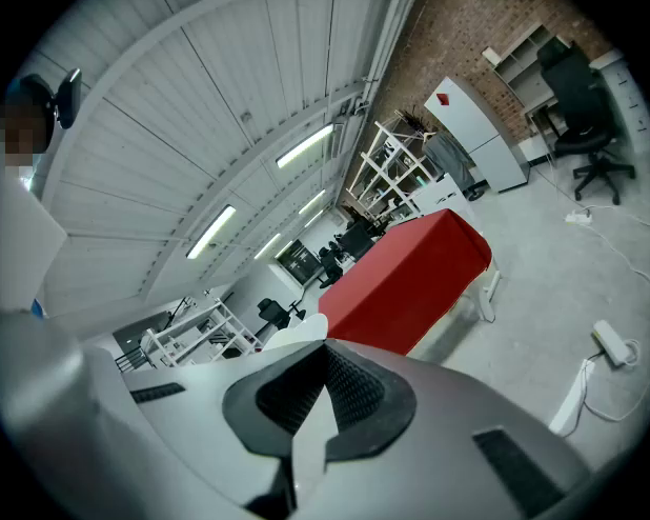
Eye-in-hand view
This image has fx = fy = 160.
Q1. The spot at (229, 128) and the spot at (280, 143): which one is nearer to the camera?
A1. The spot at (229, 128) is the nearer one.

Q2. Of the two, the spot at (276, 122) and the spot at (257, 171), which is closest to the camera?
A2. Pretty sure it's the spot at (276, 122).

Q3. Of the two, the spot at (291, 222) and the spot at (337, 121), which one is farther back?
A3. I'd go with the spot at (291, 222).

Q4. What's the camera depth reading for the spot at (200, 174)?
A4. Approximately 1.57 metres.

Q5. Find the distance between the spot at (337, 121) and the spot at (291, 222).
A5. Around 2.45 metres, point to point.

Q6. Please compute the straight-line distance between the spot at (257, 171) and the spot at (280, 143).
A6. Roughly 0.59 metres in a straight line.

